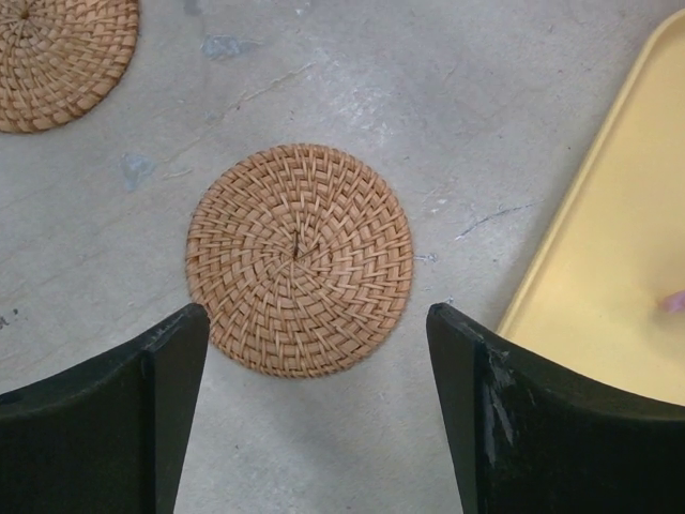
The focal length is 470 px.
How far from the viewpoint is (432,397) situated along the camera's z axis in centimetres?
19.4

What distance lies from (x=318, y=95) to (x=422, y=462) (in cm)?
16.4

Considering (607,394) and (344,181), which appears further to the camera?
(344,181)

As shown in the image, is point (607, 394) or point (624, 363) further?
point (624, 363)

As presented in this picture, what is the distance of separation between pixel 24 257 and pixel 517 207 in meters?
0.221

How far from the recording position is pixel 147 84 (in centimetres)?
21.3

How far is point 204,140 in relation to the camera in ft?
0.686

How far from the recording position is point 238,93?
0.693ft

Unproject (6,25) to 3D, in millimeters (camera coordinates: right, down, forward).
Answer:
(-159, -110, 213)

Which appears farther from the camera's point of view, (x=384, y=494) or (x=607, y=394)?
(x=384, y=494)

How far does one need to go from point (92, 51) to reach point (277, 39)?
0.086 meters

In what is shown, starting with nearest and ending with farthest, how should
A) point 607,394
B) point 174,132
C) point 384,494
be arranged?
point 607,394, point 384,494, point 174,132

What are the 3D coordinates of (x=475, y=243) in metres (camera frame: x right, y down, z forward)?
(0.057, -0.006, 0.201)

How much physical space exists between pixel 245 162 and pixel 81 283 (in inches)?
3.59

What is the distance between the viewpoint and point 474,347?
0.327ft

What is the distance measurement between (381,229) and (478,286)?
0.157 feet

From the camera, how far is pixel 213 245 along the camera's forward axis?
0.199m

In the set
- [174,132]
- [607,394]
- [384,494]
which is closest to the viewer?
[607,394]

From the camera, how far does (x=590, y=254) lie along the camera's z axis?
0.197m

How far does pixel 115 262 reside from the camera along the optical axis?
203 mm

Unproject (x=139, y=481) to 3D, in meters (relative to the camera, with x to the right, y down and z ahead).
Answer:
(-0.039, 0.043, 0.086)

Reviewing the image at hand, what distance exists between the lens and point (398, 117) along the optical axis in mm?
209

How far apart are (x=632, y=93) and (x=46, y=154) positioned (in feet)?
0.865
